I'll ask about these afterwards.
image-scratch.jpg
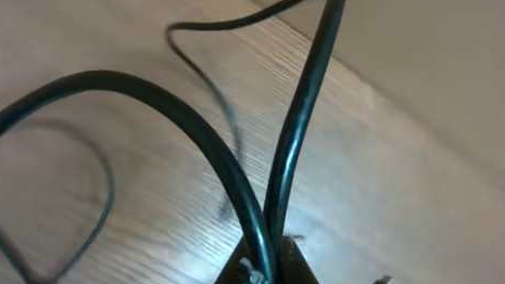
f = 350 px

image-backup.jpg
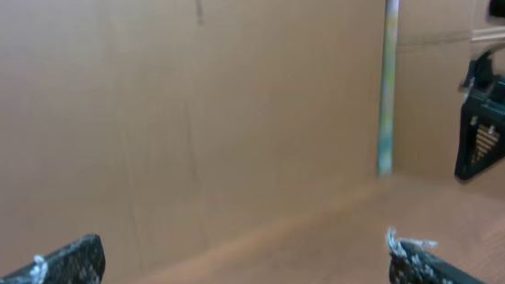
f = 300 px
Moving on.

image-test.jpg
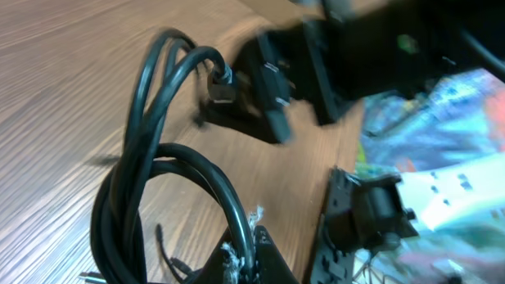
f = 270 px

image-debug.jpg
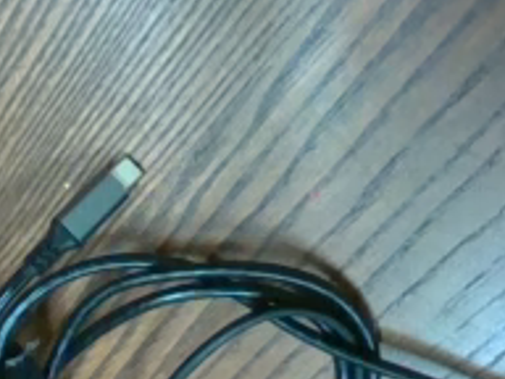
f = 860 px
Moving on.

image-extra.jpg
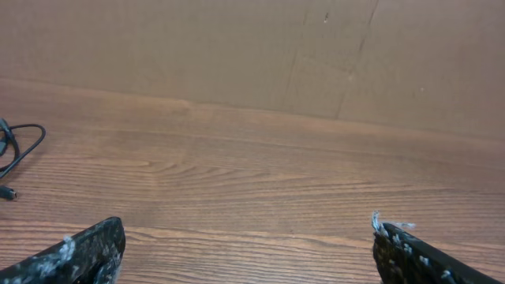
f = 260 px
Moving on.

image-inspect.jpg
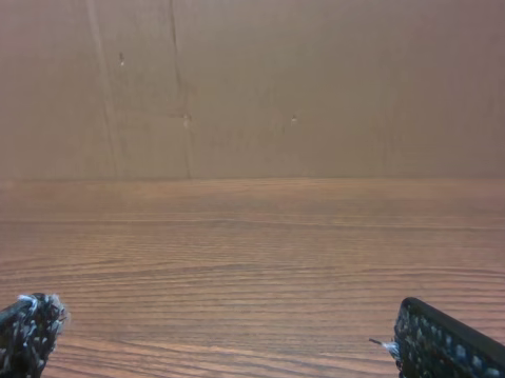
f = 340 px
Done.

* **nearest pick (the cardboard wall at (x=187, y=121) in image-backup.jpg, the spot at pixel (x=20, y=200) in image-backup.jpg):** the spot at pixel (x=20, y=200) in image-backup.jpg
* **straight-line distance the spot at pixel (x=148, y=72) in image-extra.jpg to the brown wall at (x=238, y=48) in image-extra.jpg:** 20 centimeters
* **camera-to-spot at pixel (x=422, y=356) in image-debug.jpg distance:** 26 centimeters
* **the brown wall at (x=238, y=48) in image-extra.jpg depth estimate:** 56 centimeters
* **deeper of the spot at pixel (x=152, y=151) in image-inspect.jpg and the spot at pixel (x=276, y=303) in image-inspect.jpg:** the spot at pixel (x=152, y=151) in image-inspect.jpg
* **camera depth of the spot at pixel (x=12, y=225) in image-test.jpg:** 30 centimeters
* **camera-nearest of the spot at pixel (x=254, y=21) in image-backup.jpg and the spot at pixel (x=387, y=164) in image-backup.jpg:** the spot at pixel (x=254, y=21) in image-backup.jpg
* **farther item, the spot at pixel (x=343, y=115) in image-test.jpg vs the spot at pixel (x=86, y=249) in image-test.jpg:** the spot at pixel (x=86, y=249) in image-test.jpg
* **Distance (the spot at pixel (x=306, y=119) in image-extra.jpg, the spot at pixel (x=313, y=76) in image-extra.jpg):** 10 centimeters
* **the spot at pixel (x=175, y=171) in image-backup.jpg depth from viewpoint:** 63 centimeters
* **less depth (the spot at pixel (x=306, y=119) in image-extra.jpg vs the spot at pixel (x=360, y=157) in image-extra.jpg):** the spot at pixel (x=360, y=157) in image-extra.jpg
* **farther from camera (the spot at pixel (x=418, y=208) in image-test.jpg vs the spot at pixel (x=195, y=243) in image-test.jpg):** the spot at pixel (x=195, y=243) in image-test.jpg
